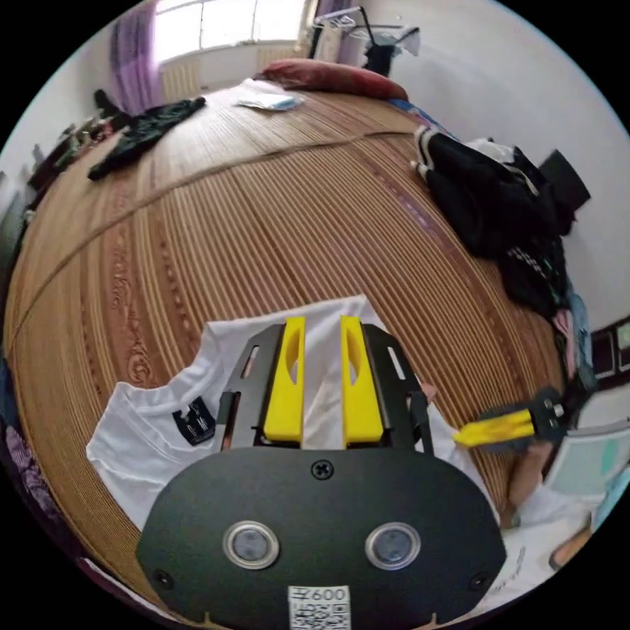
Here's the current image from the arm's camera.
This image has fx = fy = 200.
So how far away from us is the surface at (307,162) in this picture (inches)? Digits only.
20.0
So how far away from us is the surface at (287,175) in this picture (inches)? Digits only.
19.1
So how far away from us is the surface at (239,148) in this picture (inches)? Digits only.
20.1
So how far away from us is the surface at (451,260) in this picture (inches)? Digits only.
17.9
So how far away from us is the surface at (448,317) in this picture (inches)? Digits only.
16.2
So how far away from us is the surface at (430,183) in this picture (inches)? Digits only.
19.2
